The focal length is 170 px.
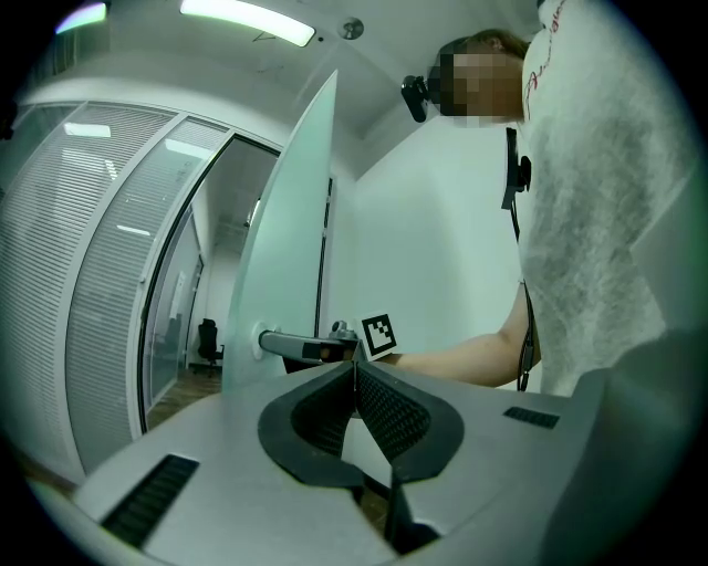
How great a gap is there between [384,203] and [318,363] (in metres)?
1.116

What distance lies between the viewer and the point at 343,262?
1077 millimetres

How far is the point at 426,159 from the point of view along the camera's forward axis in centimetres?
88.1

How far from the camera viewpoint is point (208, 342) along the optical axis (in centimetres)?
248.4

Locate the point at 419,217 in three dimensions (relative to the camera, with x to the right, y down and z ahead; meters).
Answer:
(0.358, -0.356, 0.845)

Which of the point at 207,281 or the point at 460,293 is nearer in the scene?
the point at 460,293

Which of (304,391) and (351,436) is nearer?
(304,391)

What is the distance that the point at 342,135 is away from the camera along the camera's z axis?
1.580m

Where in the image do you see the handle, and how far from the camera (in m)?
(290,346), 0.202 m

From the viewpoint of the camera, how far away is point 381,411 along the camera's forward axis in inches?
3.08

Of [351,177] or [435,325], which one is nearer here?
[435,325]

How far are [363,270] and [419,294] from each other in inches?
16.54

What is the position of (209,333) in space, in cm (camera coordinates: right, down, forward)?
(-278.8, 98.9, 255.7)

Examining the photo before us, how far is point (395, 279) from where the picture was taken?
87.2 centimetres

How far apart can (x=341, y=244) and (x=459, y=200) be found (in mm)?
746

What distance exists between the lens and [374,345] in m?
0.224

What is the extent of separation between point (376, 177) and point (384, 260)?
0.784 m

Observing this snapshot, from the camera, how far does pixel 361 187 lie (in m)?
1.350
